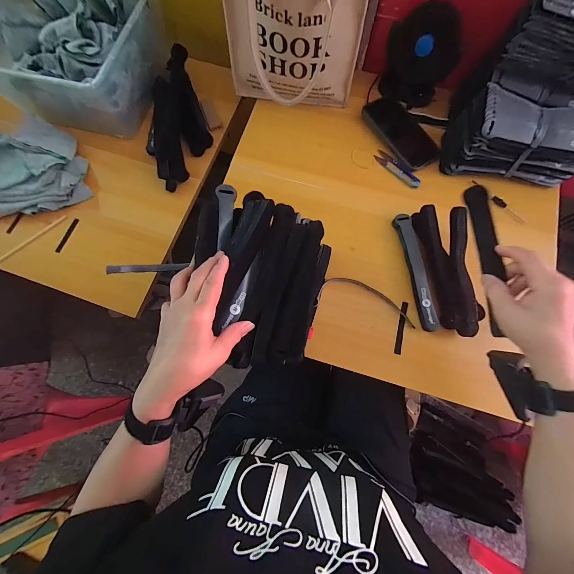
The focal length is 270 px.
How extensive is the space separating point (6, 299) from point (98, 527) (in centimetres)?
63.6

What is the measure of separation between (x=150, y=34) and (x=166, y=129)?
0.21m

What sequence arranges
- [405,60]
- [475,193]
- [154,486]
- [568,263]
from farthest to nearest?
[568,263], [405,60], [475,193], [154,486]

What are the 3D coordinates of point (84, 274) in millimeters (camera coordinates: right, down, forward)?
(-456, -28, 619)

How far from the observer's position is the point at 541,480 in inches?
11.54

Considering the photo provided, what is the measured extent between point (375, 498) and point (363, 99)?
65.4 cm

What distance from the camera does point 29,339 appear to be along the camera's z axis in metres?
0.75

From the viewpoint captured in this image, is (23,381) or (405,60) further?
(23,381)

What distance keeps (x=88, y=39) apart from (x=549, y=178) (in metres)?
0.87

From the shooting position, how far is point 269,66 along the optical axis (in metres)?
0.48

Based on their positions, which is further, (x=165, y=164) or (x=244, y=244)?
(x=165, y=164)

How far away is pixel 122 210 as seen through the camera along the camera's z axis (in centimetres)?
62.5

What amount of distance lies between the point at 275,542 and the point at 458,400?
1.078 feet

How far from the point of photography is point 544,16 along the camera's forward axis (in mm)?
366

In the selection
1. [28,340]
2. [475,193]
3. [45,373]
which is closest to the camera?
[475,193]

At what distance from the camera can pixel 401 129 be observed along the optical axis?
0.61 m

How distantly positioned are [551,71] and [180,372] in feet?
2.20

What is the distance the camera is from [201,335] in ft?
0.94

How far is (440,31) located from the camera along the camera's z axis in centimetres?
46.1

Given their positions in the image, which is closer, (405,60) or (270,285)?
(270,285)

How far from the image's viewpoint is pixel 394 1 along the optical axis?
0.48m

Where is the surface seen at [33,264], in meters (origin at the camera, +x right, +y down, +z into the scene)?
(-0.534, -0.047, 0.579)

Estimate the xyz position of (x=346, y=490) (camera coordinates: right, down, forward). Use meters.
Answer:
(0.059, 0.202, 0.273)
